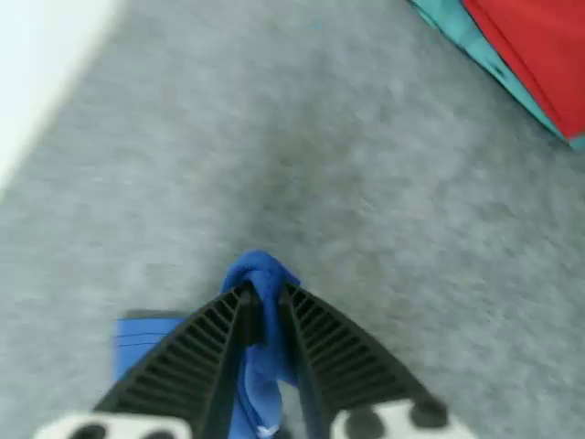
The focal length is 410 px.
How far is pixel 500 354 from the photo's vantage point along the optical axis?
9.64 inches

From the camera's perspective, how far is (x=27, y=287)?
0.339m

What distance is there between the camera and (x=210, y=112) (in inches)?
12.87

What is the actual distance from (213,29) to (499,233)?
26.8 cm

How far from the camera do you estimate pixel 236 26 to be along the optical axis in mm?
337

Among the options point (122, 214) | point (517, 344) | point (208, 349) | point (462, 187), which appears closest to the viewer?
point (208, 349)

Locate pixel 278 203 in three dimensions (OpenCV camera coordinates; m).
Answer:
(-0.009, -0.012, 0.298)

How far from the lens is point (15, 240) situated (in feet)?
1.153

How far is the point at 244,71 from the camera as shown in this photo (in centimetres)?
32.6

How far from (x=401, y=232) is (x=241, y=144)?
136 mm

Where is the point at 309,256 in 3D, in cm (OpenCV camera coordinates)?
(1.3, 2.5, 28.5)

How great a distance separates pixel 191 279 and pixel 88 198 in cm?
11.8

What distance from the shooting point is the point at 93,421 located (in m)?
0.072

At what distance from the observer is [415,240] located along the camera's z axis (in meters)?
0.269

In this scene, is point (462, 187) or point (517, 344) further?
point (462, 187)

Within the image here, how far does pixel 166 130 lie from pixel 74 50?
0.127 meters

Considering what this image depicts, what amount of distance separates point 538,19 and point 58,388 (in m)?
0.411

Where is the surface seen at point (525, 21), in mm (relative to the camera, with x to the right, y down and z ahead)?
(138, -117, 243)

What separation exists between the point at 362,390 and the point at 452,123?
0.237m

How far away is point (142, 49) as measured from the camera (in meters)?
0.356

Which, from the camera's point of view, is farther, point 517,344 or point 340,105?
point 340,105

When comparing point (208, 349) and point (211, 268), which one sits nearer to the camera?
point (208, 349)

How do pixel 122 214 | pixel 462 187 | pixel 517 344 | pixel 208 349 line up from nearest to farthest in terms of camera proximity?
pixel 208 349 < pixel 517 344 < pixel 462 187 < pixel 122 214
